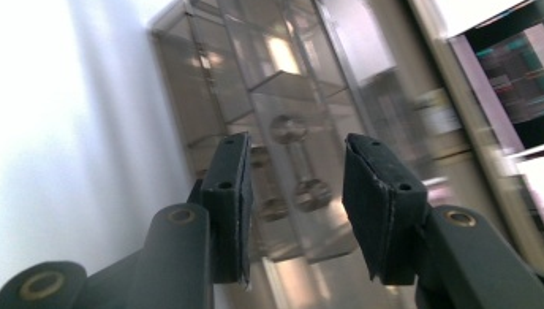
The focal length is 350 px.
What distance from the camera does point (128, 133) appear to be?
174mm

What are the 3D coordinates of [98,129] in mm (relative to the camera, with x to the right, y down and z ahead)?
(-82, -12, 162)

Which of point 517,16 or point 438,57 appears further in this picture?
point 517,16

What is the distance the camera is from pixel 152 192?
6.78 inches

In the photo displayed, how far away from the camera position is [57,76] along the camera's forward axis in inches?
6.09

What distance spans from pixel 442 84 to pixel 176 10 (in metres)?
1.170

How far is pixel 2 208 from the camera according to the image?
0.401ft

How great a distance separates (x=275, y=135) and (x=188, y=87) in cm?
6.6

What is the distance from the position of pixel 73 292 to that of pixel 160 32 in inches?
7.07

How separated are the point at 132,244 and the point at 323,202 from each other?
8.7 centimetres

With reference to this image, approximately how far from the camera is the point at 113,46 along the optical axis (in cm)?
18.5

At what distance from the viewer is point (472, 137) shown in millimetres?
1114

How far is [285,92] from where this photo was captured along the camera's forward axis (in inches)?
6.28

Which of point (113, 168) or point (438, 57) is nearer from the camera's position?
point (113, 168)

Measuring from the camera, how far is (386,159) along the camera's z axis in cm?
8.8

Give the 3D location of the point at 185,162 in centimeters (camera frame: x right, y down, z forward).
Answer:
(-4.9, 0.4, 19.5)

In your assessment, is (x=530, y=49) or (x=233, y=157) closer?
(x=233, y=157)
